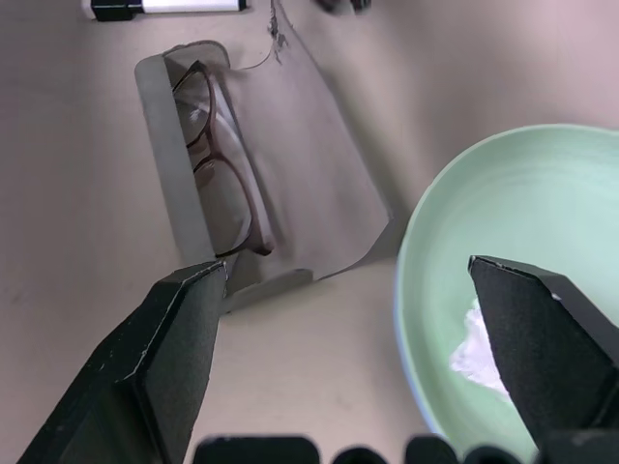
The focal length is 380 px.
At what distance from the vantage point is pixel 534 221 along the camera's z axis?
0.18 meters

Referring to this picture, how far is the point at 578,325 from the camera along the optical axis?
0.202 ft

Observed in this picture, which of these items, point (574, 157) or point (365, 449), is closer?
point (365, 449)

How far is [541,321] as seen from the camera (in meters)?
0.07

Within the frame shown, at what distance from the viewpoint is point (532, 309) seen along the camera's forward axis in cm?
7.3

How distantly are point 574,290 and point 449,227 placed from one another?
0.10 meters

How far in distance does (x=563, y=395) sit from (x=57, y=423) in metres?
0.08

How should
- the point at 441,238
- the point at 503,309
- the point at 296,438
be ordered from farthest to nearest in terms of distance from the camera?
the point at 441,238 > the point at 503,309 > the point at 296,438

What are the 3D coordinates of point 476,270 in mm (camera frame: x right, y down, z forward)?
(43, 10, 95)

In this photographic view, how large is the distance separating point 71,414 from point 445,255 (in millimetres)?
148

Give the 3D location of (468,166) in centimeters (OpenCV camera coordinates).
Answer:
(7.0, -2.8, 16.2)

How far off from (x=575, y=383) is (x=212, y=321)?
0.07 m

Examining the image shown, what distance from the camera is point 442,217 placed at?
162 millimetres

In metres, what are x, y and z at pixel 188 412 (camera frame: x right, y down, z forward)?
(-0.022, 0.034, 0.072)

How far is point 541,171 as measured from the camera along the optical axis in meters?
0.18

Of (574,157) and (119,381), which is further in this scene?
(574,157)

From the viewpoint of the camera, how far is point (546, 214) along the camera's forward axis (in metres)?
0.18

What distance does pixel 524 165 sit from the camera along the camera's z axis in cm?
17.7

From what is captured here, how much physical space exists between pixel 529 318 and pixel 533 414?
19 mm

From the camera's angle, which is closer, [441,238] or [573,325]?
[573,325]

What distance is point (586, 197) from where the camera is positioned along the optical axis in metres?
0.18

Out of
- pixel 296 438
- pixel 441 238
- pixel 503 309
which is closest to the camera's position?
pixel 296 438
